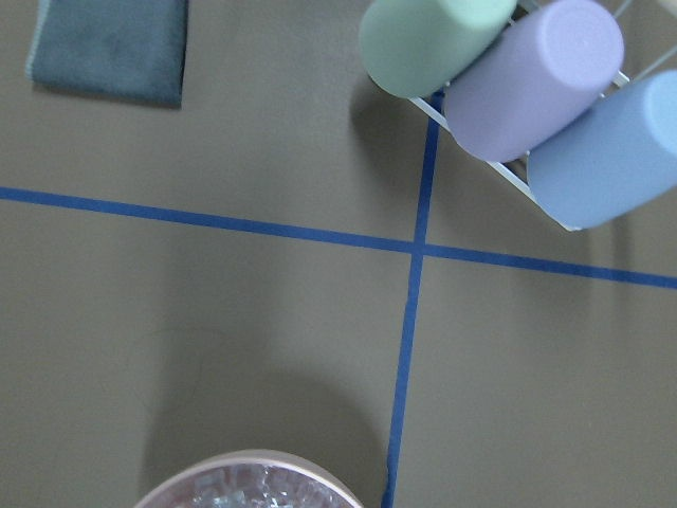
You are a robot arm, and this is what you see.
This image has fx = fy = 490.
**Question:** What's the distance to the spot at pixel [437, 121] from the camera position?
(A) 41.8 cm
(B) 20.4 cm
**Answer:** (A)

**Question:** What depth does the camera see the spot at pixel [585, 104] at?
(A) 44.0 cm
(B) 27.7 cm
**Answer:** (B)

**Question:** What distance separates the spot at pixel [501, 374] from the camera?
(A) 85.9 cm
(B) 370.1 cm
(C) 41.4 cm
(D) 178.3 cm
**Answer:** (C)

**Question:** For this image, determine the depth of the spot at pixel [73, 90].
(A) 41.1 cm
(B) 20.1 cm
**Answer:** (A)

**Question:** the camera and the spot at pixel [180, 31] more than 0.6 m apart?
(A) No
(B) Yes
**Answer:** (A)

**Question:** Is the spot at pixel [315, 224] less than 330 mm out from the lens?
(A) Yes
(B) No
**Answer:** (B)

